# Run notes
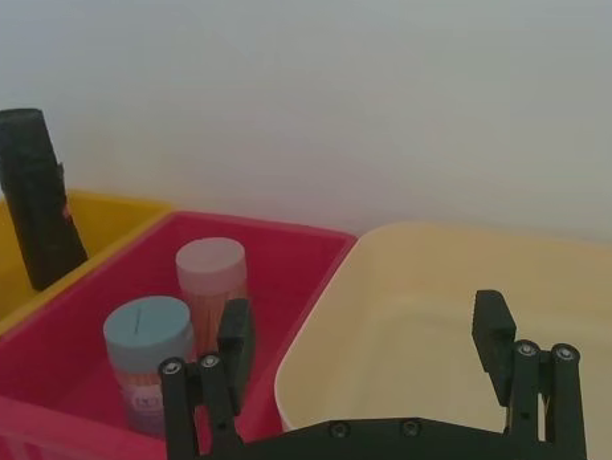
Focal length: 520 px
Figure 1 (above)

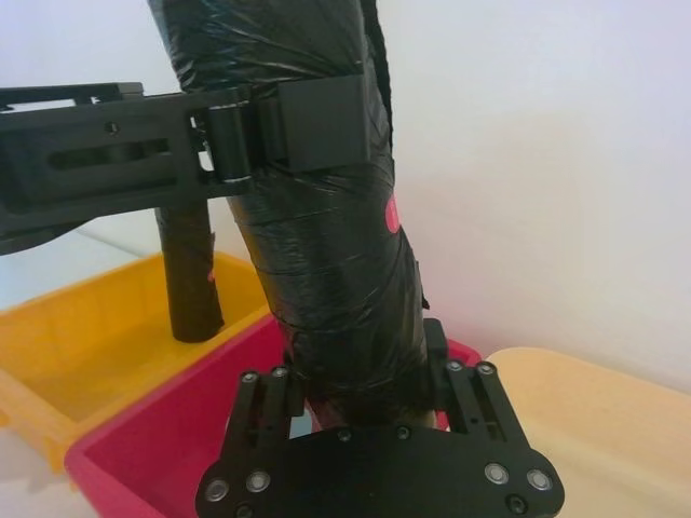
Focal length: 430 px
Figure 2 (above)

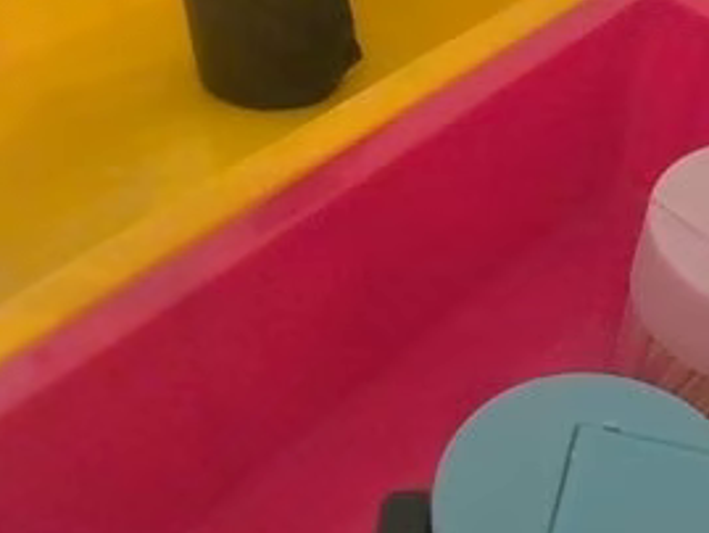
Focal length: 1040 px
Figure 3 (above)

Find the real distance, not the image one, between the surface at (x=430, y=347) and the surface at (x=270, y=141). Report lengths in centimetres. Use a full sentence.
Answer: The distance from the surface at (x=430, y=347) to the surface at (x=270, y=141) is 9.6 cm.
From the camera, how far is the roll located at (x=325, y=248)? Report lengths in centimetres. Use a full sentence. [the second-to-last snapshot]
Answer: The roll located at (x=325, y=248) has a depth from the camera of 11.5 cm.
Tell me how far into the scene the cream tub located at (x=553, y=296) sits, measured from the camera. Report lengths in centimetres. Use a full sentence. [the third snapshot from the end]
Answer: The image puts the cream tub located at (x=553, y=296) at a depth of 41.8 cm.
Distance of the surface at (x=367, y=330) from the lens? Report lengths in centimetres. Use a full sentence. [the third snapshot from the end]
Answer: Relative to the camera, the surface at (x=367, y=330) sits at a depth of 42.6 cm.
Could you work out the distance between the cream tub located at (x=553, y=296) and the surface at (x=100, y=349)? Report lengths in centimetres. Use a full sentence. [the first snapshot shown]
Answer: The cream tub located at (x=553, y=296) and the surface at (x=100, y=349) sit about 36.1 cm from each other.
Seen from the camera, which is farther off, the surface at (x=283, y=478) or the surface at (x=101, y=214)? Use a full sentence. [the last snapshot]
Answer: Checking the surface at (x=283, y=478) against the surface at (x=101, y=214), the farther from the camera turns out to be the surface at (x=101, y=214).
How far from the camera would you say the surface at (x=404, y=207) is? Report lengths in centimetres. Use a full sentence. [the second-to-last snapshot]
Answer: Relative to the camera, the surface at (x=404, y=207) sits at a depth of 39.4 cm.
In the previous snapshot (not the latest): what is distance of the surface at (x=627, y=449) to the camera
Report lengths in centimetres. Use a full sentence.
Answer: The range from the camera to the surface at (x=627, y=449) is 33.3 cm.
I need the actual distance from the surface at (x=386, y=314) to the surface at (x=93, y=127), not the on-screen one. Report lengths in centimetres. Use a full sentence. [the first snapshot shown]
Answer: A straight line from the surface at (x=386, y=314) to the surface at (x=93, y=127) would be 35.6 cm long.
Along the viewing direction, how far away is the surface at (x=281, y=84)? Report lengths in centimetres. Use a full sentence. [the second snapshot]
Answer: The estimated depth of the surface at (x=281, y=84) from the camera is 9.4 cm.
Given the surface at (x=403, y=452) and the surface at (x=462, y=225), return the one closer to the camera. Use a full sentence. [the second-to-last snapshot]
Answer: Between the surface at (x=403, y=452) and the surface at (x=462, y=225), the one closer to the camera is the surface at (x=403, y=452).
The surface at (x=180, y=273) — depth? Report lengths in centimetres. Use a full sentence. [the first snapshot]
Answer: The surface at (x=180, y=273) appears at a camera distance of 37.8 cm.
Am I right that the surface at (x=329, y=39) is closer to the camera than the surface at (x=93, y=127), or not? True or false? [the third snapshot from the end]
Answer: True.
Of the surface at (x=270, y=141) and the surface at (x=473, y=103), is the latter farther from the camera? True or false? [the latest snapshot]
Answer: False.
